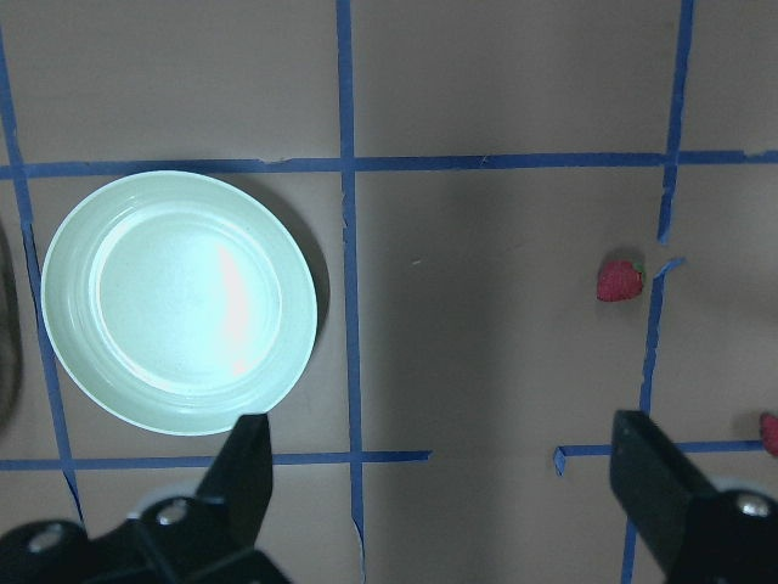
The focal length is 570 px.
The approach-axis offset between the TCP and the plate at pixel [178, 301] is 272 millimeters.
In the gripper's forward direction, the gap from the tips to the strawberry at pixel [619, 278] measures 265 millimeters.
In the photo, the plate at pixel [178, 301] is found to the left of the gripper.
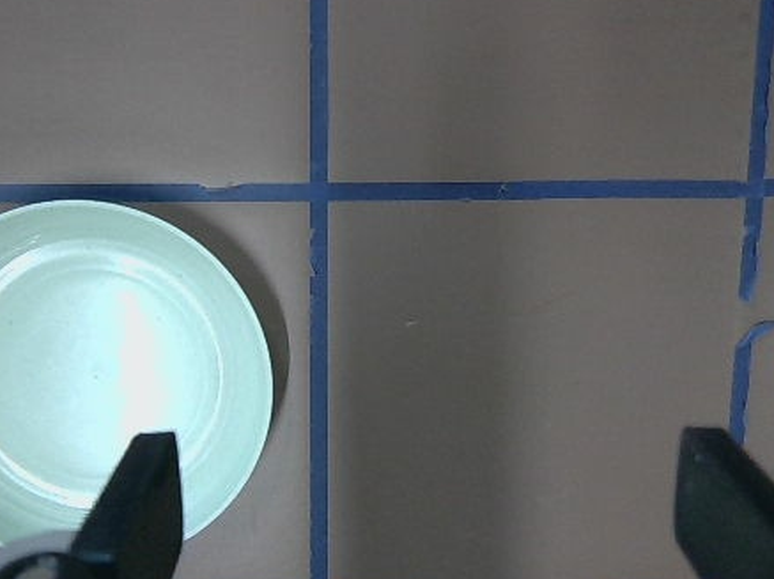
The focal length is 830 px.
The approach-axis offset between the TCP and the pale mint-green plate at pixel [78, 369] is 282 millimeters.
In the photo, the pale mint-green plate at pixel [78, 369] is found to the left of the gripper.
